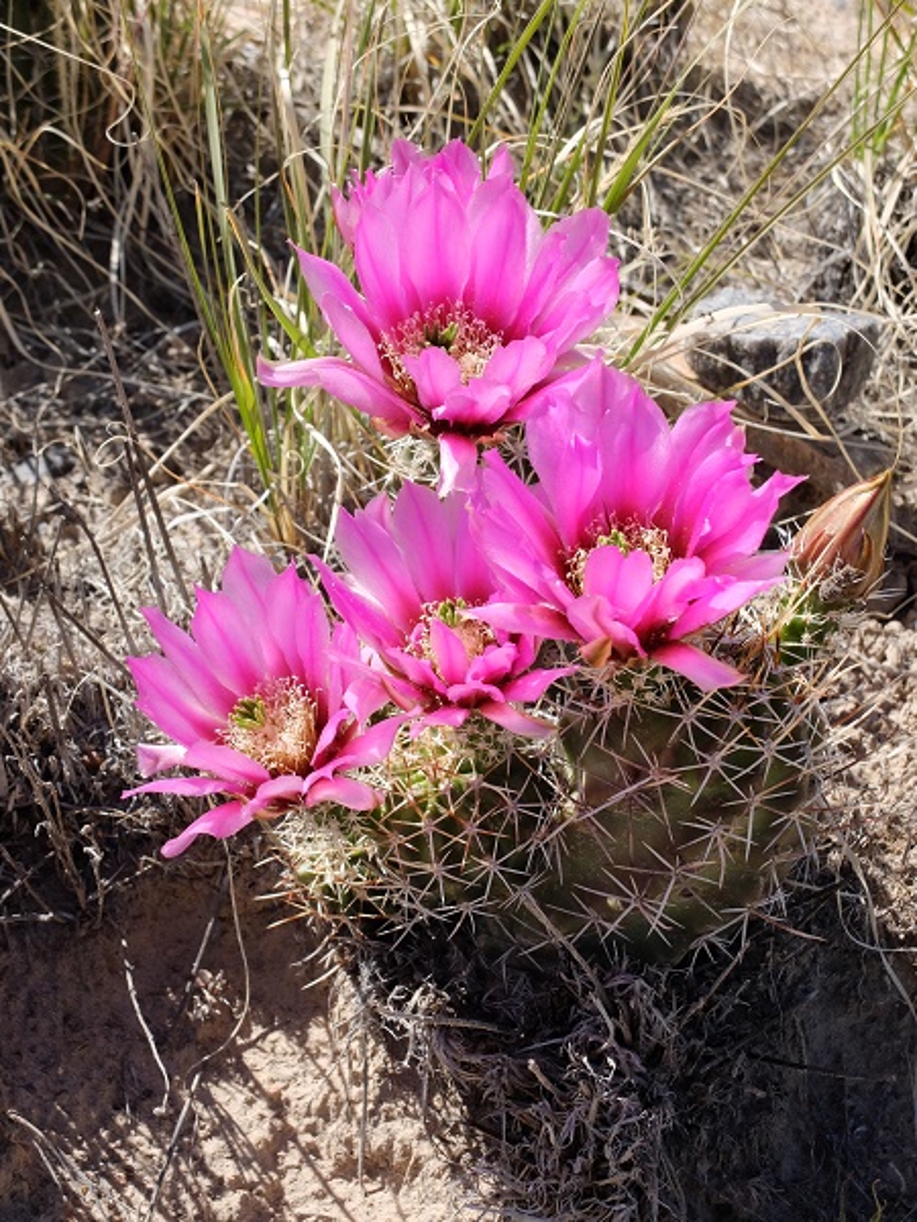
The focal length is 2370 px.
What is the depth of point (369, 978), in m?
0.621
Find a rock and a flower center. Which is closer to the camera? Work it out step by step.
Rock: pixel (781, 351), depth ≈ 73.2 cm
Flower center: pixel (445, 337), depth ≈ 55.3 cm
Depths: 55.3 < 73.2
Closer to the camera: flower center
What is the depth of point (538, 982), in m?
0.614
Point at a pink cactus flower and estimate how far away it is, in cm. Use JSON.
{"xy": [451, 300], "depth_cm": 55.8}
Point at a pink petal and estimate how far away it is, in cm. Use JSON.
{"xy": [341, 387], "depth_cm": 53.2}
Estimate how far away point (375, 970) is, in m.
0.619
